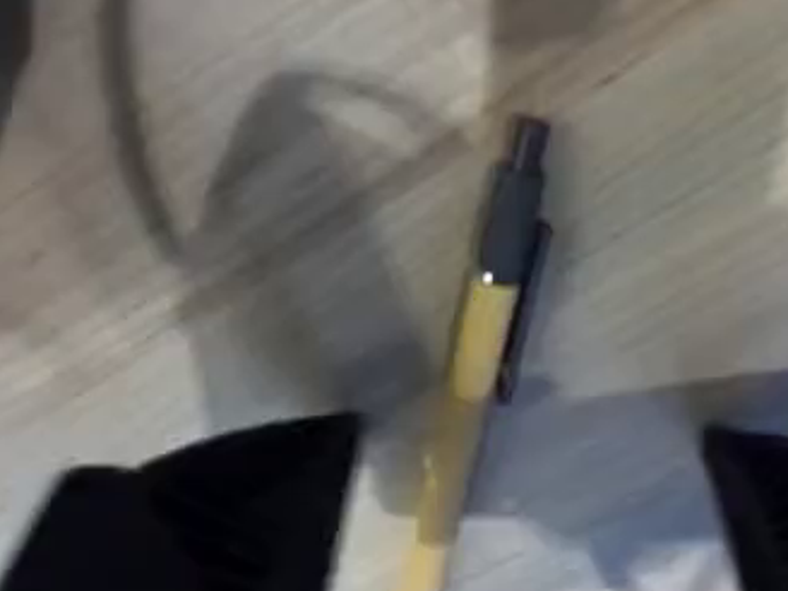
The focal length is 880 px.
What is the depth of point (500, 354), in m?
0.190
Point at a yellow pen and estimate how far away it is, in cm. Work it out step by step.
Location: (515, 236)
Edge pixels: (444, 381), (507, 396)
Size in pixels = √((507 − 444)² + (396 − 381)²) = 65 px
True size ≈ 1.4 cm
Depth = focal length × true size ÷ size in pixels = 880 × 1.4 ÷ 65 = 19.0 cm
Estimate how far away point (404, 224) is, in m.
0.185
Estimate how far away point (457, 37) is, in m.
0.167
